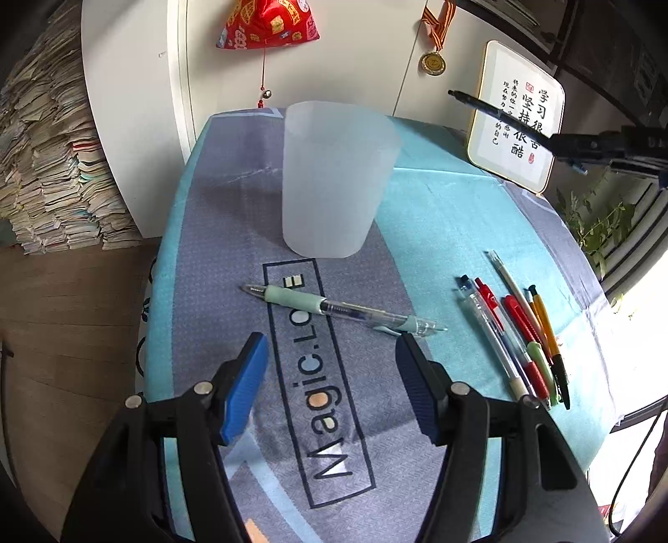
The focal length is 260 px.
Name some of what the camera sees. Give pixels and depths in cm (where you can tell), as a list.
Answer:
- green grip (295,298): 16.0 cm
- pen (496,112)
- medal (433,62): 43.6 cm
- frosted plastic cup (338,179): 13.0 cm
- red ornament (267,25)

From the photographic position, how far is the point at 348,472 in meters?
0.110

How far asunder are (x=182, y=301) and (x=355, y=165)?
138 millimetres

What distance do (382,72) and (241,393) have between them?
26.36 inches

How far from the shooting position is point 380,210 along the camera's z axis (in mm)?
232

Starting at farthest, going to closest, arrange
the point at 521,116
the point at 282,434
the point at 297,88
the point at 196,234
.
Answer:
the point at 297,88 → the point at 521,116 → the point at 196,234 → the point at 282,434

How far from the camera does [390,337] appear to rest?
0.163m

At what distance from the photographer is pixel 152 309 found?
0.142m

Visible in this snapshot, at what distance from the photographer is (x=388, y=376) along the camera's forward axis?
0.148 meters

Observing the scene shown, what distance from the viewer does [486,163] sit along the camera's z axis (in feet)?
1.088

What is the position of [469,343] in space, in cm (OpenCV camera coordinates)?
(10.1, 5.3, 16.8)

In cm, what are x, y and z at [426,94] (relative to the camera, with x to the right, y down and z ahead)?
(24.2, -47.2, 52.7)

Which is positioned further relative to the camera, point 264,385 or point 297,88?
point 297,88

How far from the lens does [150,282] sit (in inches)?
26.56

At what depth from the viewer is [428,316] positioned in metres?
0.177

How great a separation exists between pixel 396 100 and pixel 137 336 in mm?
975

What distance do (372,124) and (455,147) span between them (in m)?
0.296

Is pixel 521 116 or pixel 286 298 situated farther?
pixel 521 116
